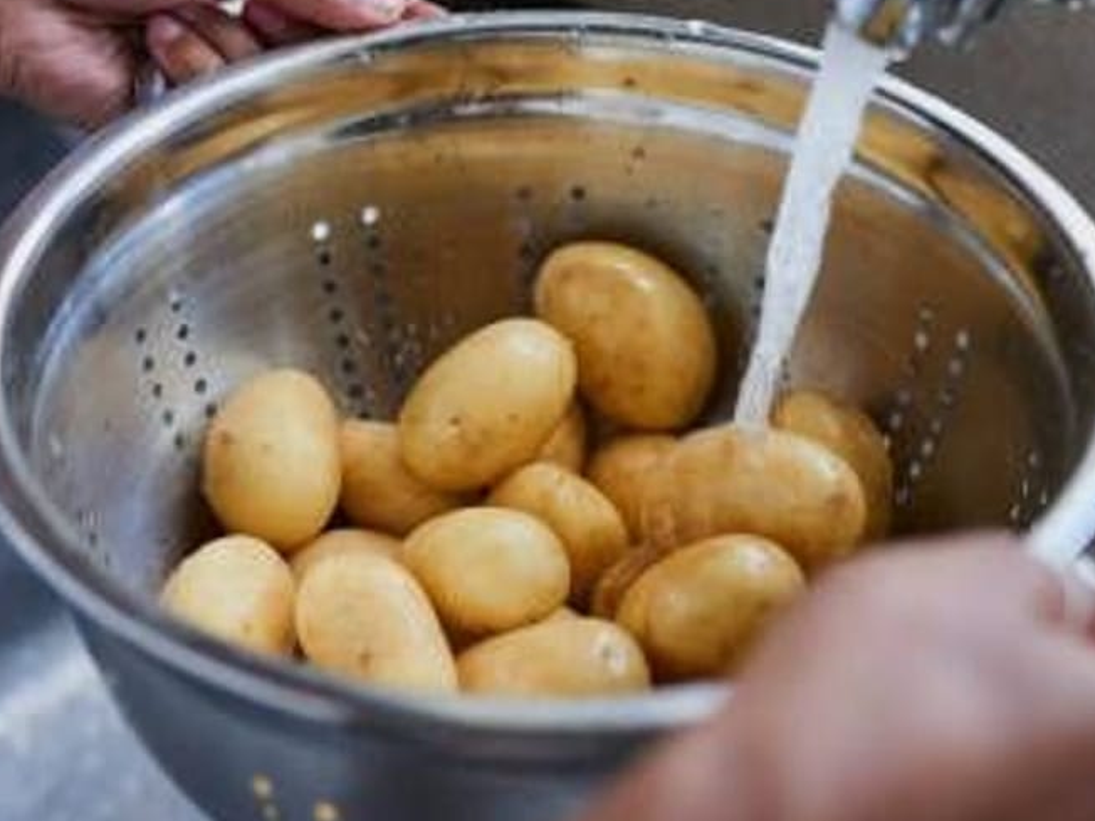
depth from camera for the pile of potato at <533, 506> 81.2 centimeters
Need the closer of the colander rim and the colander with holes at <450, 252> to the camera. the colander rim
Tell me how far into the scene the potato at <758, 494> sits, measured from the camera. 76.0 centimeters
Which is the far one, the surface at <917, 771> or the surface at <207, 363>? the surface at <207, 363>
Guess how far the surface at <355, 341> is from the lens. 84.7 centimeters
Say the depth of the surface at <649, 410>. 83.3 centimeters
